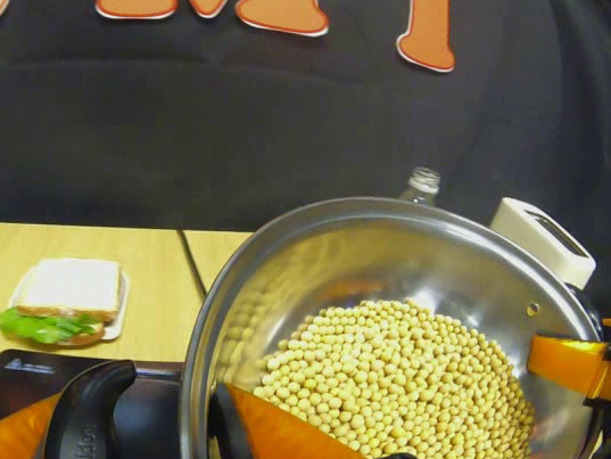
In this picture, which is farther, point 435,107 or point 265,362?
point 435,107

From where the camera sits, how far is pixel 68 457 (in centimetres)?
6.3

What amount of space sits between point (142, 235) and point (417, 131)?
1.661 ft

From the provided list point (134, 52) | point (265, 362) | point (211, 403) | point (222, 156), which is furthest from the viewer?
point (222, 156)

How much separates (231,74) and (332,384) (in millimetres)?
462

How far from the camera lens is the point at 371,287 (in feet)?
0.805

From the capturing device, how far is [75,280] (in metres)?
0.338

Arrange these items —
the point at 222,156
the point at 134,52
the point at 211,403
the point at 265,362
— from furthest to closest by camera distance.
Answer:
the point at 222,156, the point at 134,52, the point at 265,362, the point at 211,403

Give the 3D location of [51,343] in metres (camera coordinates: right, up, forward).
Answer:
(-0.231, -0.131, 0.270)

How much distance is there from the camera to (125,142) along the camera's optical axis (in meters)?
0.483

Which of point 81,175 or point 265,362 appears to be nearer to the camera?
point 265,362

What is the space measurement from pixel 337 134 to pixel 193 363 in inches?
20.26

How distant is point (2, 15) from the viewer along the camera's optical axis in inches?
11.38

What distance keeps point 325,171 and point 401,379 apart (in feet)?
1.472

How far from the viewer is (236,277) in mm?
149

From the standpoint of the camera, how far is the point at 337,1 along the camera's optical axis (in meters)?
0.453

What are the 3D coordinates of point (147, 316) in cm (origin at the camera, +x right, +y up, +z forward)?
(-17.2, -11.3, 37.1)

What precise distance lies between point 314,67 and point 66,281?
47.5 cm

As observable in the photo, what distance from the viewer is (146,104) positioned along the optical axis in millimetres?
461

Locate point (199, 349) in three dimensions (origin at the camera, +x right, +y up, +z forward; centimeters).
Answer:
(-3.4, -4.8, 11.8)

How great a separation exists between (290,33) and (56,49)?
1.106 feet

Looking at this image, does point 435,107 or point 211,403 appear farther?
point 435,107

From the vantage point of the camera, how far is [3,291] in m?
0.324
